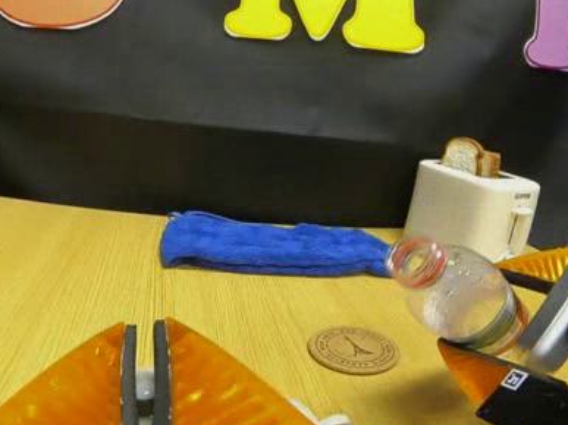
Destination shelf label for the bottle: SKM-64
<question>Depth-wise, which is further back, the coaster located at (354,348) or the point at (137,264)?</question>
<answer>point at (137,264)</answer>
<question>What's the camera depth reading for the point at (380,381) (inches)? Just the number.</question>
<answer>14.8</answer>
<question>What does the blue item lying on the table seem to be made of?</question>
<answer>soft fabric</answer>
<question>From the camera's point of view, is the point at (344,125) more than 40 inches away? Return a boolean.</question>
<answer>False</answer>
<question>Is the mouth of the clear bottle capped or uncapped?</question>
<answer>uncapped</answer>
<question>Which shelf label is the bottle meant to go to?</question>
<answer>SKM-64</answer>
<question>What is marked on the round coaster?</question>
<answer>a tower-like design ringed by lettering</answer>
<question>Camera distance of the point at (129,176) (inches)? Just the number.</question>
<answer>28.1</answer>
